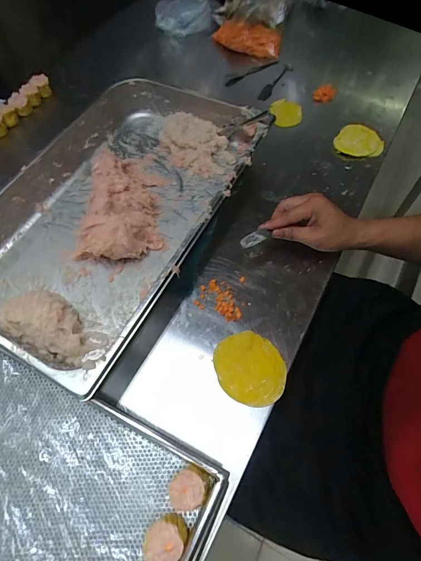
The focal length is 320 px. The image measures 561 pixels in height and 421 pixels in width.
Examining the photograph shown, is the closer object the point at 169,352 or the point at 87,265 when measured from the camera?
the point at 169,352

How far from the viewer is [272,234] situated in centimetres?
47.3

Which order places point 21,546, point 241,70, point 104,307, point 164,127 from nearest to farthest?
point 21,546 < point 104,307 < point 164,127 < point 241,70

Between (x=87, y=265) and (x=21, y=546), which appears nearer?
(x=21, y=546)

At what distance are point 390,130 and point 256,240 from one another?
1.335ft

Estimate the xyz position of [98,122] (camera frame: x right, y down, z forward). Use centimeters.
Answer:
(-21.2, -29.9, 61.0)

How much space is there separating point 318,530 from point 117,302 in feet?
1.288

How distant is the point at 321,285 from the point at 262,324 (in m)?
0.110

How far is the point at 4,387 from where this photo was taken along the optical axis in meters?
0.397

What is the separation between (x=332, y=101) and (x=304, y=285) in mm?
460

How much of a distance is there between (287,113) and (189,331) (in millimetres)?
502

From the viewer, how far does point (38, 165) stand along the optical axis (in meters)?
0.537

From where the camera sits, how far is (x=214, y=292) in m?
0.480

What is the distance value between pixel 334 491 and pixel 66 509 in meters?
0.320

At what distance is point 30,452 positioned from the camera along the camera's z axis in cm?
37.0

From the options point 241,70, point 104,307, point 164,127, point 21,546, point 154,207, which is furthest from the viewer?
point 241,70

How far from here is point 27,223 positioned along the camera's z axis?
21.59 inches

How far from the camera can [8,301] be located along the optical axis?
1.496 ft

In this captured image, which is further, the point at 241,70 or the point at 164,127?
the point at 241,70

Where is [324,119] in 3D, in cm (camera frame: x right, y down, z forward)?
(23.5, -33.1, 66.3)

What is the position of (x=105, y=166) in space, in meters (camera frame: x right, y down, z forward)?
(-0.167, -0.182, 0.513)

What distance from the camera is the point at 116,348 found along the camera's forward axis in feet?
1.245

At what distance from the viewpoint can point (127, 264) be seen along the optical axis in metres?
0.506
